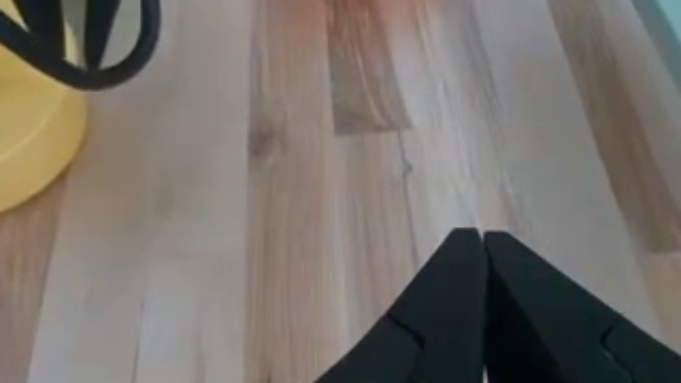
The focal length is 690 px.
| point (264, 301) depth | 12.3 in |
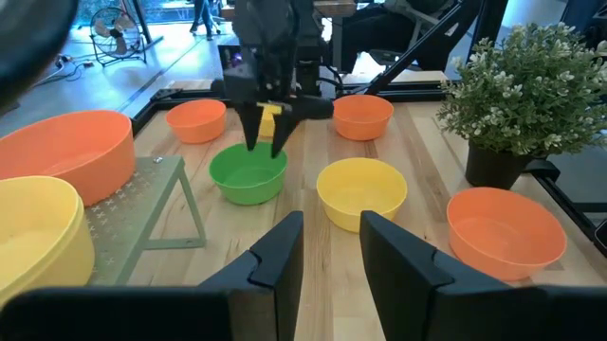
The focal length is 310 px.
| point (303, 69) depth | 26.4 in |
